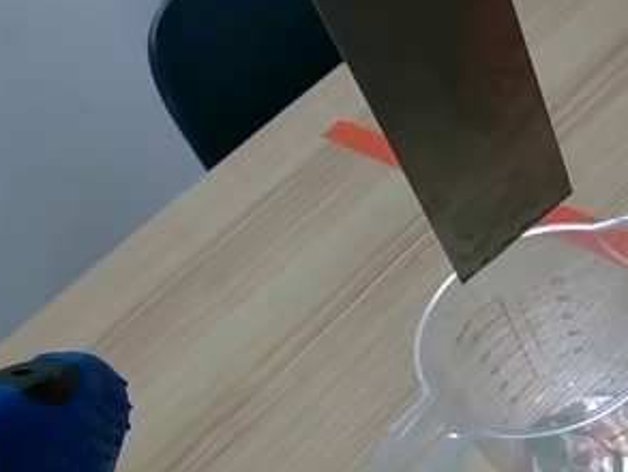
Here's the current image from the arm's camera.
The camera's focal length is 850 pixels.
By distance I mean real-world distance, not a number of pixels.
distance between the spot at (x=65, y=438) and the spot at (x=449, y=417) ... 0.20 m
shallower of the spot at (x=624, y=267) and the spot at (x=84, y=142) ... the spot at (x=624, y=267)
the spot at (x=65, y=438) distance to camera ... 0.10 m
real distance the spot at (x=268, y=440) to the spot at (x=361, y=290) ... 0.10 m
the spot at (x=268, y=440) camera range ... 0.42 m
estimated 3D distance, the spot at (x=161, y=290) to the spot at (x=624, y=267) ... 0.34 m
camera depth of the spot at (x=361, y=290) ... 0.48 m
